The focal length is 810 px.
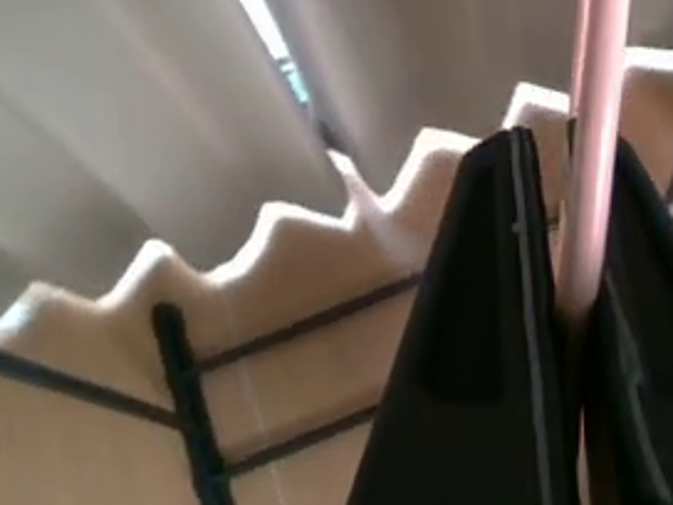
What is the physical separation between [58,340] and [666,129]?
3.300ft

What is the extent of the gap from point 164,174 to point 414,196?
1.351ft

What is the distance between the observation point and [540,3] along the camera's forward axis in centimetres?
95.8

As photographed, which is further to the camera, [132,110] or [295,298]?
[295,298]

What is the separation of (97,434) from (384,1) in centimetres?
79.5

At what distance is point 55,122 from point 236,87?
18.8 cm

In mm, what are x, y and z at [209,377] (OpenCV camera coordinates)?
(-183, 182, 1277)

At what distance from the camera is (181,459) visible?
125.6cm

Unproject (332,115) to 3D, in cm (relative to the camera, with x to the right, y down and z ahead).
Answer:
(-0.2, -17.8, 103.5)

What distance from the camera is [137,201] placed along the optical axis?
3.521ft

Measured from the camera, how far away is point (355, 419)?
1200 mm

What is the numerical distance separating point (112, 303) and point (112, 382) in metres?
0.124

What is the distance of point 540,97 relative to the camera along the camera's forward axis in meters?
1.180

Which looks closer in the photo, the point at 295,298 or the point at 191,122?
the point at 191,122

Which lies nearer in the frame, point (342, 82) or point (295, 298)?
point (342, 82)

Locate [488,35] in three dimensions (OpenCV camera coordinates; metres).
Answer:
(0.194, -0.278, 0.993)

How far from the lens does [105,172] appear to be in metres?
0.997

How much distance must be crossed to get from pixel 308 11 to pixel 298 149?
0.279 meters

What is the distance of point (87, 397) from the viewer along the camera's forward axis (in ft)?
3.133

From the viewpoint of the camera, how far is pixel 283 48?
902 millimetres

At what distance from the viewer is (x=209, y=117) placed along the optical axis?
0.975 meters
